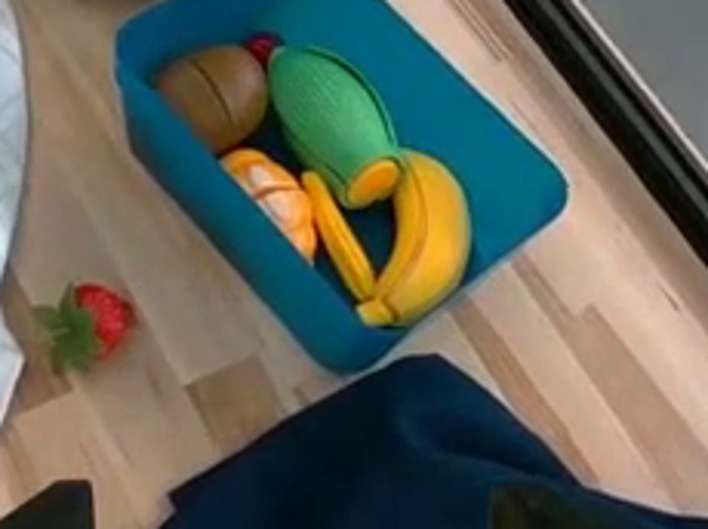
Which sits closer to the frame's left border: the yellow banana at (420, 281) or the red strawberry at (90, 318)?
Answer:
the red strawberry
On the horizontal interval spanning the centers of the yellow banana and the red strawberry at (90, 318), which end, left or right, is the yellow banana at?
Answer:
right
